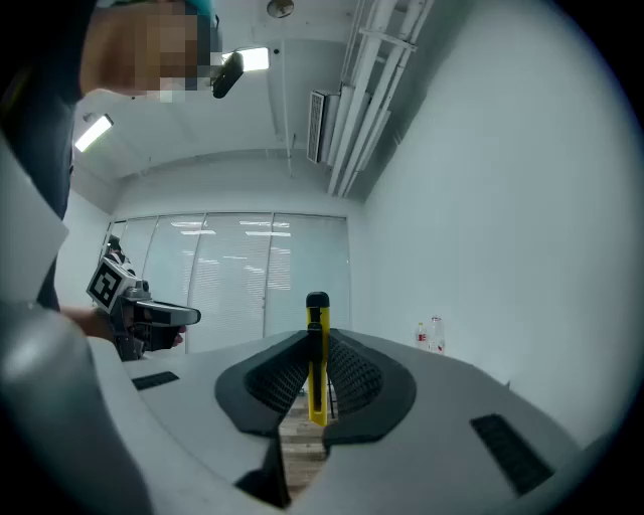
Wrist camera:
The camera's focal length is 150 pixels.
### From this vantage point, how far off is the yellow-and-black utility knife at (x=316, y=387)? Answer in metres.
0.094 m.

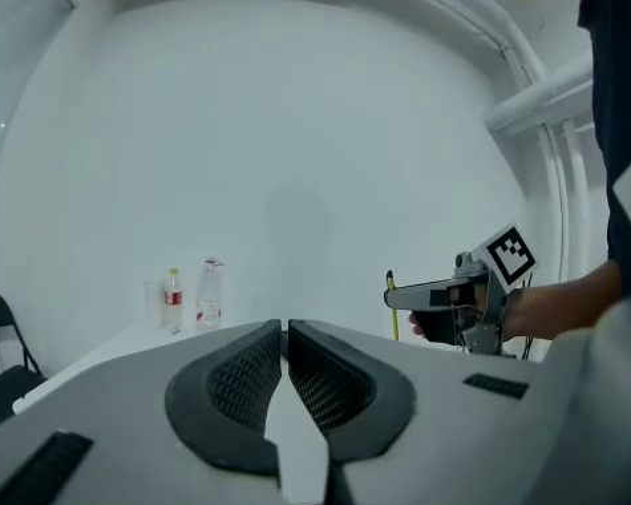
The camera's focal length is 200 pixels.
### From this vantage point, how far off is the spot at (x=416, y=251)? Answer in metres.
0.916 m.

